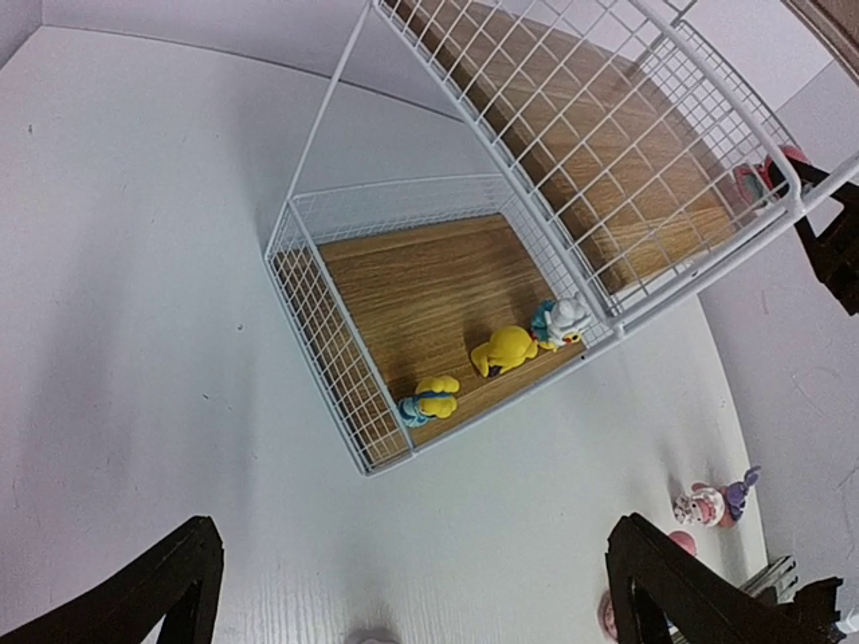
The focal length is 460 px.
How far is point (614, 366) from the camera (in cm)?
52.1
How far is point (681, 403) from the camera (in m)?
0.56
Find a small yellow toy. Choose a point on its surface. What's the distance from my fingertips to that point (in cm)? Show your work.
Where the fingertips would meet: at (415, 551), depth ≈ 9.3 cm
Small yellow toy: at (512, 345), depth ≈ 37.1 cm
Ahead = object depth − fingertip depth = 37.1 − 9.3 = 27.8 cm
Right of the fingertips ≈ 7.9 cm
Down from the fingertips ≈ -2.8 cm
Distance = √(ahead² + right² + down²) = √(27.8² + 7.9² + (-2.8)²) = 29.0 cm
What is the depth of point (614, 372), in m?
0.52
